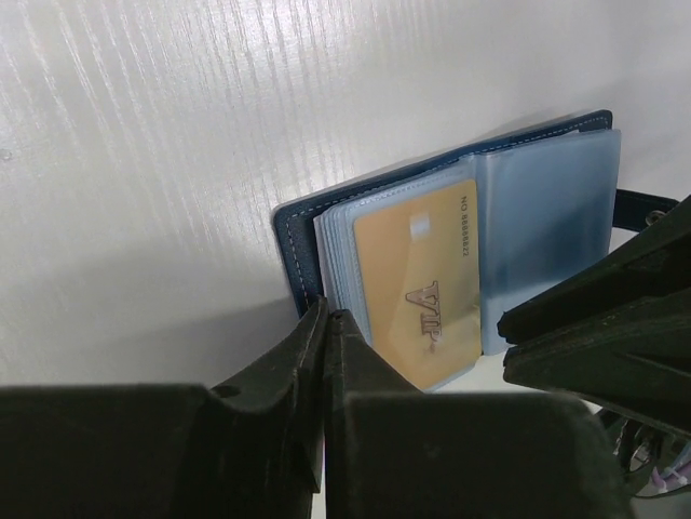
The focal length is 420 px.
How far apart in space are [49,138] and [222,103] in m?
0.043

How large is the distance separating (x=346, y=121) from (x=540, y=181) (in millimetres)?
87

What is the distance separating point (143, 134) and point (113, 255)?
0.034 meters

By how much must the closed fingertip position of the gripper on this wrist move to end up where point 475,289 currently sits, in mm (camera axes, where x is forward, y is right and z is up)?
(28, 60, 8)

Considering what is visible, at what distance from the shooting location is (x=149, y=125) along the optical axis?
0.361 feet

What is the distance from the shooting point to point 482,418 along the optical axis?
3.2 cm

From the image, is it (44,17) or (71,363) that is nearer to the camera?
(44,17)

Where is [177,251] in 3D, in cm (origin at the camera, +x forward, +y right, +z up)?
(12.4, -5.0, 0.4)

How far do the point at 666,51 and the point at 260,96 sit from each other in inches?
8.51

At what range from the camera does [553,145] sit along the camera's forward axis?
0.548ft

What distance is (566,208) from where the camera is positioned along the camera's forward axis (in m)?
0.180

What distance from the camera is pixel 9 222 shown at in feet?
0.333

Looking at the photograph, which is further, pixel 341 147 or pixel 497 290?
pixel 497 290

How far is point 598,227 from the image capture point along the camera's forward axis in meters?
0.190

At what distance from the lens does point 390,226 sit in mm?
145

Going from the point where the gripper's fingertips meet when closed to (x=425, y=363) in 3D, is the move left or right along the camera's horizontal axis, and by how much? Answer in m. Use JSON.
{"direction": "right", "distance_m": 0.039}

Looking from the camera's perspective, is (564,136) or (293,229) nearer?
(293,229)

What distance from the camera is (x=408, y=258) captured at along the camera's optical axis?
15.3cm

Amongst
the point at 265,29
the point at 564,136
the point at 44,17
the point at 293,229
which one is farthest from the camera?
the point at 564,136

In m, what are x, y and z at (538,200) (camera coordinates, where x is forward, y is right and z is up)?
(0.174, 0.078, 0.026)

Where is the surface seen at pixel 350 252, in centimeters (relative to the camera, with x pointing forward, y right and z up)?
(14.1, 0.1, 0.4)

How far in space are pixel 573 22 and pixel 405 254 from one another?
0.407ft

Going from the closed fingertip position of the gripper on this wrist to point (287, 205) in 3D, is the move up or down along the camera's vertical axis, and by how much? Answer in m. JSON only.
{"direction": "up", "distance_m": 0.037}

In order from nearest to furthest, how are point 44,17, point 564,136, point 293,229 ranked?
point 44,17, point 293,229, point 564,136

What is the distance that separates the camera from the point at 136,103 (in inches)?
4.21

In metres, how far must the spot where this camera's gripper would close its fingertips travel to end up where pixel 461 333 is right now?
0.065

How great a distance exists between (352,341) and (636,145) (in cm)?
21.2
